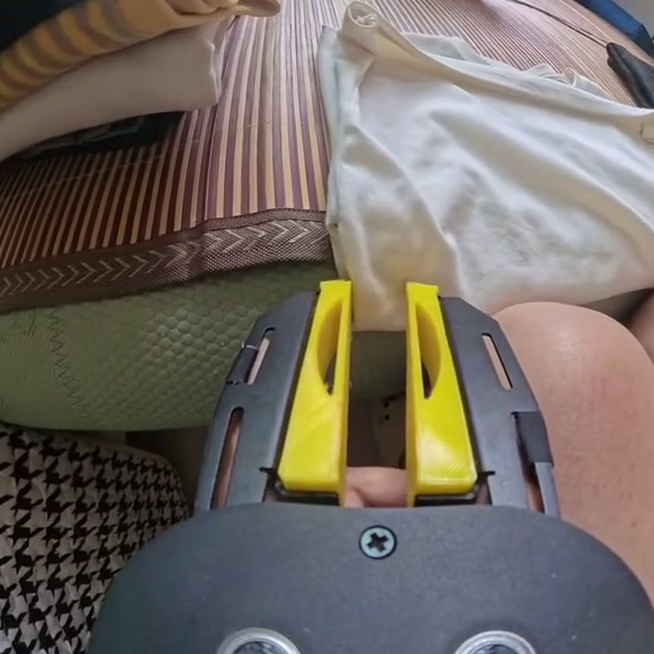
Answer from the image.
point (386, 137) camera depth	0.20 metres
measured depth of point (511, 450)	0.06 metres
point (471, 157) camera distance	0.20 metres
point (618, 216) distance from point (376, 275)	0.26 metres
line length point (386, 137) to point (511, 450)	0.21 metres
